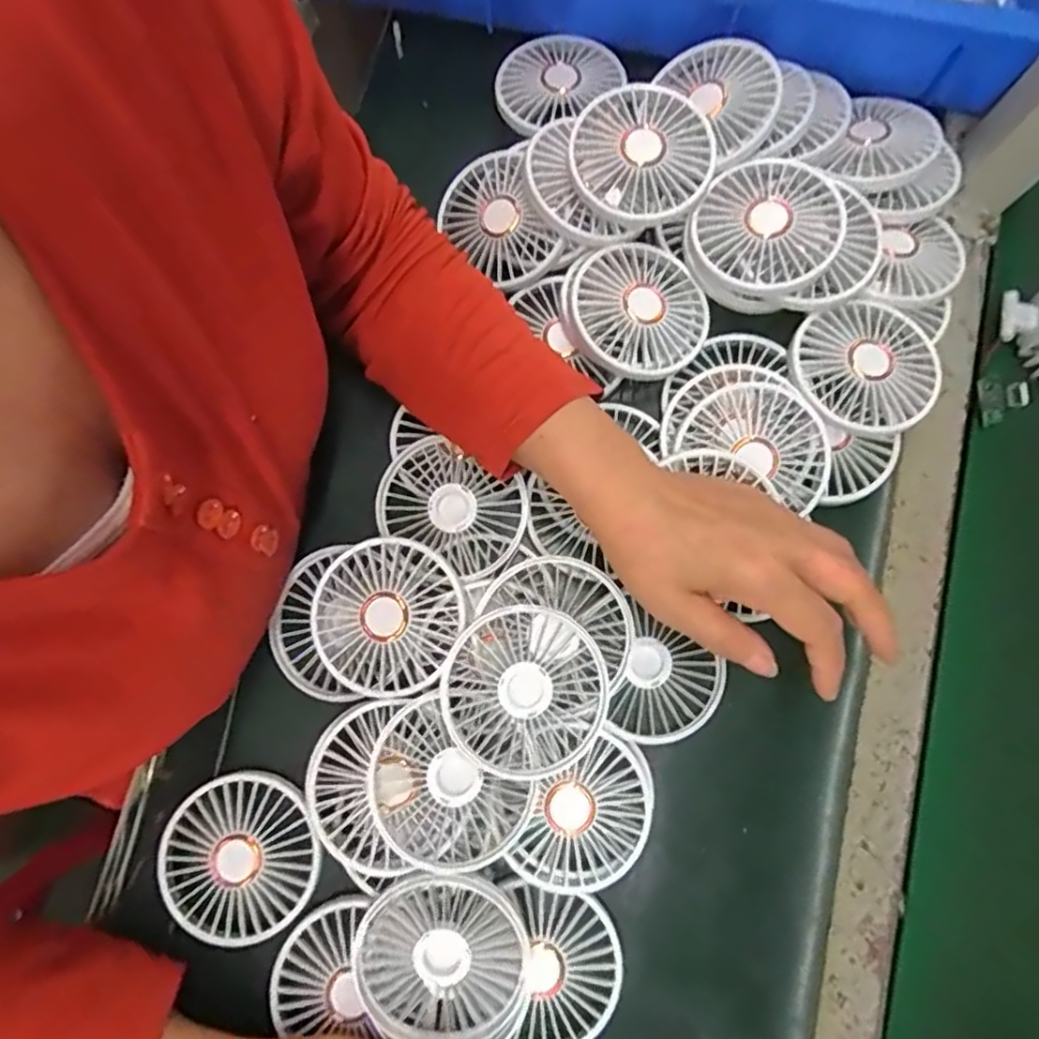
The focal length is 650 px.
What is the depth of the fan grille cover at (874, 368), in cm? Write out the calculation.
Edge pixels: (789, 367), (941, 367)
True size ≈ 9.5 cm
Size in the image = 941 - 789 = 152 px
Depth = focal length · true size / size in the image = 650 · 9.5 / 152 = 40.6 cm
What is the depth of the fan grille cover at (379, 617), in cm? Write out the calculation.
Edge pixels: (388, 537), (388, 697)
True size ≈ 9.2 cm
Size in the image = 697 - 537 = 160 px
Depth = focal length · true size / size in the image = 650 · 9.2 / 160 = 37.4 cm
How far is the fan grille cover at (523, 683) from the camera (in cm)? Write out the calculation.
Edge pixels: (523, 605), (523, 781)
True size ≈ 9.7 cm
Size in the image = 781 - 605 = 176 px
Depth = focal length · true size / size in the image = 650 · 9.7 / 176 = 35.8 cm
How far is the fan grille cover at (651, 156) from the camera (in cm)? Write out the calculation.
Edge pixels: (568, 156), (716, 156)
True size ≈ 9.2 cm
Size in the image = 716 - 568 = 148 px
Depth = focal length · true size / size in the image = 650 · 9.2 / 148 = 40.4 cm
